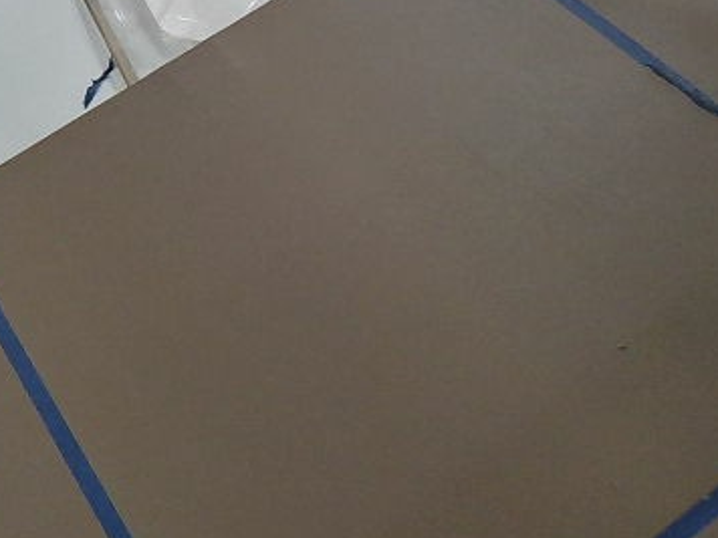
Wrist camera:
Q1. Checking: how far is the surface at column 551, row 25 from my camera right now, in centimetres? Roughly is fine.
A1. 60 centimetres.

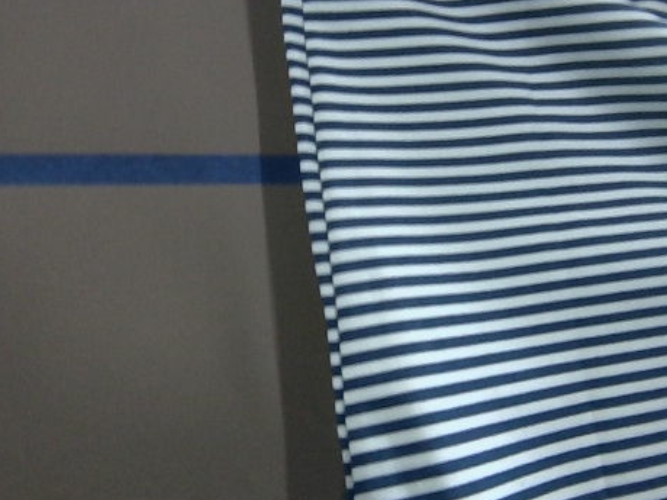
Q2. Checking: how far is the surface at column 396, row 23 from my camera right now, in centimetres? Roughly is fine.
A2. 22 centimetres.

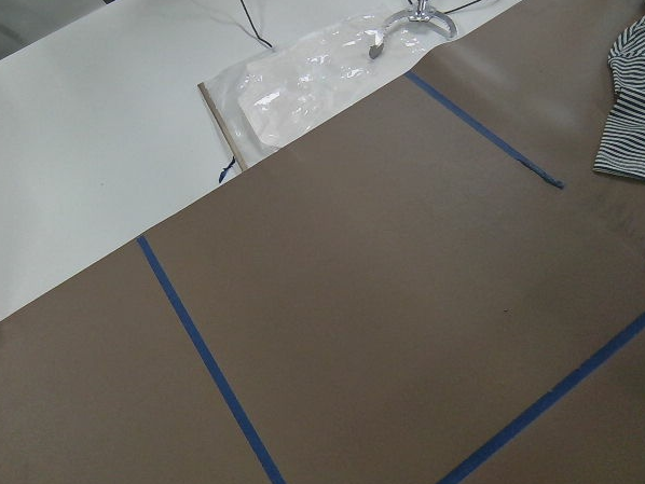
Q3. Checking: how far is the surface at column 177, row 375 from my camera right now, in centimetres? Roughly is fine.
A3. 49 centimetres.

